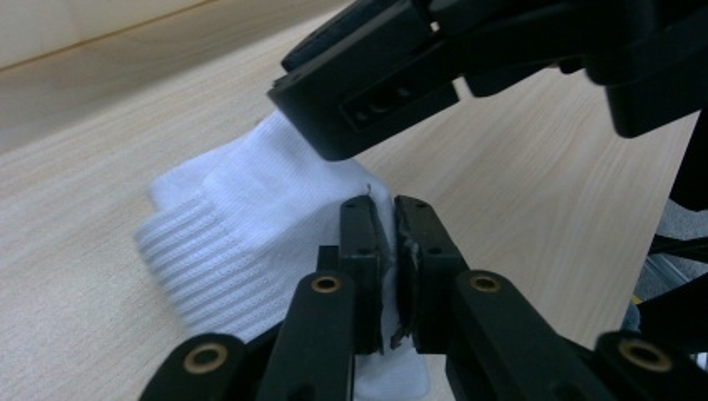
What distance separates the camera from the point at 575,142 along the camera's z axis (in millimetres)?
231

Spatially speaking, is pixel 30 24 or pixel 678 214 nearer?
pixel 30 24

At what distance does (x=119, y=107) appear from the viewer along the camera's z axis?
0.141 m

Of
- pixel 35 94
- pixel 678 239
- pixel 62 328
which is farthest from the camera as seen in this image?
pixel 678 239

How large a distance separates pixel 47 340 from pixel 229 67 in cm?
12.3

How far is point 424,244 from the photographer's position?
0.258 feet

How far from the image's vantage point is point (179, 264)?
0.279ft

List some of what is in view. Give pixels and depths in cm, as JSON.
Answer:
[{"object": "bench", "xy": [518, 192], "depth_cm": 19.5}, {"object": "white sock", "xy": [249, 243], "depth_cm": 8.5}]

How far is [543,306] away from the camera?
171 millimetres

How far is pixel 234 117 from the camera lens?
15.6cm

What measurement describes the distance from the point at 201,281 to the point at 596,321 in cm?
18.6

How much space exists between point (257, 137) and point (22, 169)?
0.299ft

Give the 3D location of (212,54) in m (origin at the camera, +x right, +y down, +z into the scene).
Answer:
(-0.065, -0.067, 0.165)

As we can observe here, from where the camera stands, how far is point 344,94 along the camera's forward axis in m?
0.082

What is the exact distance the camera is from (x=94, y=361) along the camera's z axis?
0.108 m

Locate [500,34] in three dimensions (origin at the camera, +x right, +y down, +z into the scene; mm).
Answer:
(26, -30, 65)

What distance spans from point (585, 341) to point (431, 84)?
160mm

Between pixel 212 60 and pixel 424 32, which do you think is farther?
pixel 212 60
